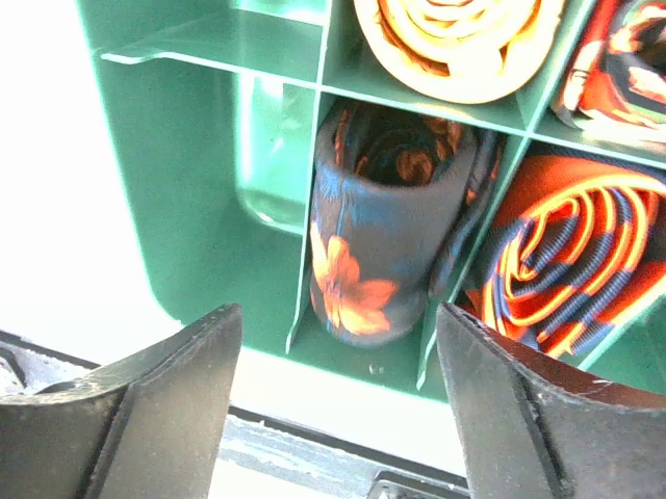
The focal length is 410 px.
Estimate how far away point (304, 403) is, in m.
0.379
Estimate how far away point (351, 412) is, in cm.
36.9
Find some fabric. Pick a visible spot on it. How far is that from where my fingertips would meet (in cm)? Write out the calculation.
Where the fingertips would meet: pixel (337, 305), depth ≈ 14.9 cm
Fabric: pixel (459, 51), depth ≈ 11.0 cm
Ahead = object depth − fingertip depth = 11.0 − 14.9 = -3.9 cm
Right of the fingertips ≈ 3.3 cm
Down from the fingertips ≈ -7.3 cm
Distance = √(ahead² + right² + down²) = √((-3.9)² + 3.3² + (-7.3)²) = 8.9 cm
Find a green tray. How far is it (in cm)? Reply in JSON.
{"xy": [219, 88], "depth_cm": 17.7}
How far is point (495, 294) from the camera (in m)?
0.144
